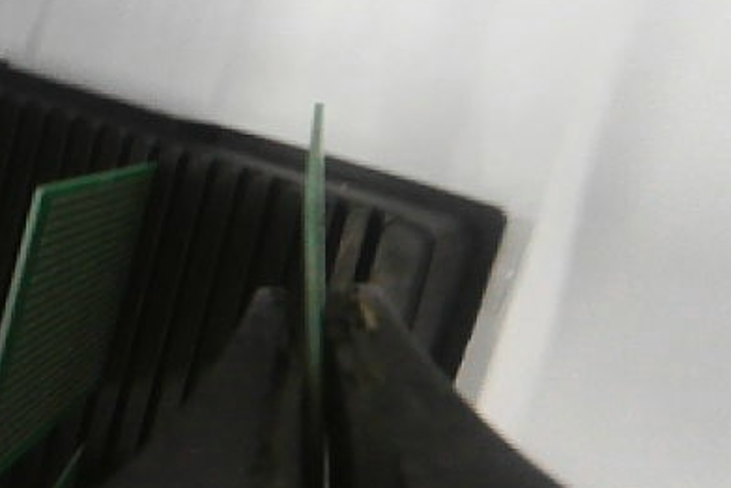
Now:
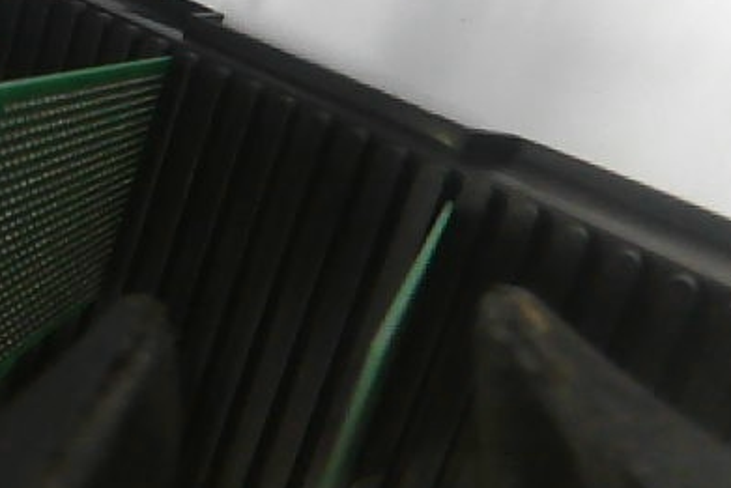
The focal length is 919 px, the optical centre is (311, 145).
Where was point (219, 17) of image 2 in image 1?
[4, 63]
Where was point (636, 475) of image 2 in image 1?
on the gripper
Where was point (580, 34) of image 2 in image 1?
[256, 47]
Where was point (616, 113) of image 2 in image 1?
[282, 99]
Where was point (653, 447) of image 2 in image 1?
on the gripper
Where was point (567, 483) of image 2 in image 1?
on the gripper
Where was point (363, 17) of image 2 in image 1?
[111, 51]
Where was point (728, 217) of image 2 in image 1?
[355, 161]
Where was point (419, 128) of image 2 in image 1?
[140, 119]
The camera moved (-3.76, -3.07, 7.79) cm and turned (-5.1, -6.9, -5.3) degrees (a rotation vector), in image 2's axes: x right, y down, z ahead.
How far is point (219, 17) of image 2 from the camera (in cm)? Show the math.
Same point in image 1: (4, 63)
Lens distortion: small
Corrected for the turn = (4, 63) rotated by (5.1, 6.9, 5.3) degrees = (132, -39)
Disparity in x = 132 - 219 = -87 px
Pixels from centre = 132 - 311 = -179 px
Depth = (focal length * move right - pixels from centre * move ahead) / disparity = (919 * (-3.76) - (-179) * 7.79) / (-87) = (-3455.44 - (-1394.41)) / (-87) = -2061.03 / (-87) = 23.7 cm
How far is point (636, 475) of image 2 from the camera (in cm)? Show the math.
Same point in image 1: it moves with the camera, so can't triangulate
Depth by eye: about 7.1 cm
